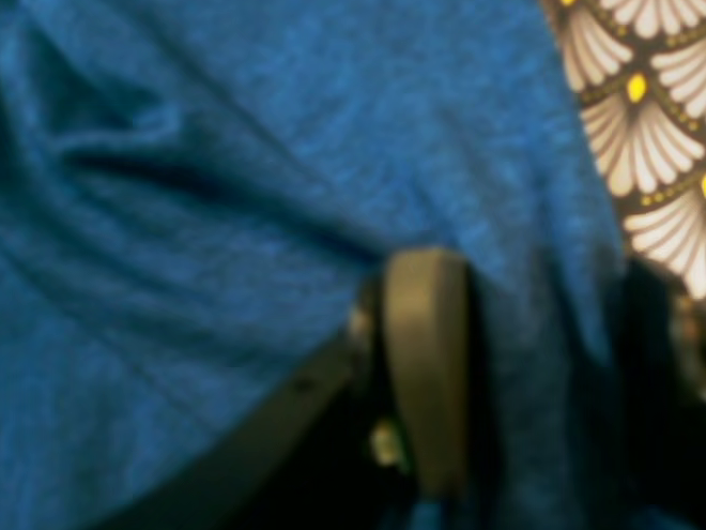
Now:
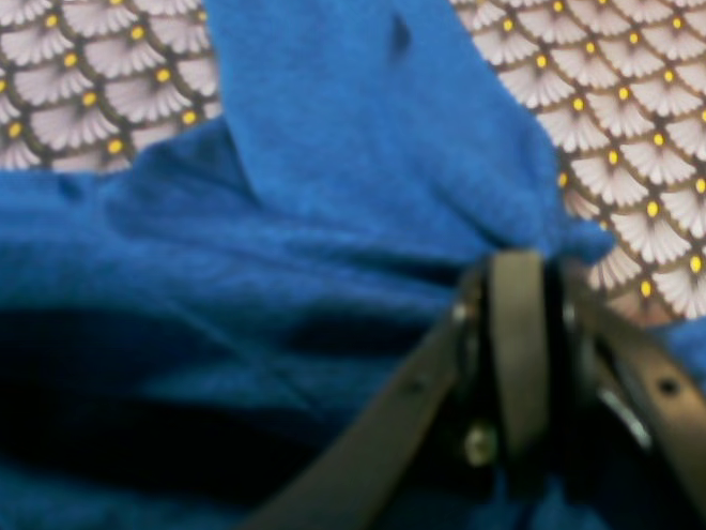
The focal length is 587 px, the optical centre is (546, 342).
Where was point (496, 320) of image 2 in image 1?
on the gripper
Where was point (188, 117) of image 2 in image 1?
out of view
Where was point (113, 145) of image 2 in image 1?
out of view
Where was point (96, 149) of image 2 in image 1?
out of view
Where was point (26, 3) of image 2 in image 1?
out of view
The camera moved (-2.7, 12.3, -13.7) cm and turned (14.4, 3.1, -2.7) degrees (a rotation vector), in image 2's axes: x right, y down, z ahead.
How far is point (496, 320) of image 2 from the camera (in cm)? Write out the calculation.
In image 1: it moves with the camera, so can't triangulate
Depth: about 10.2 cm
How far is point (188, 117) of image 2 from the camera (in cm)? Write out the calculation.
In image 1: out of view, so can't triangulate
Depth: about 23.1 cm
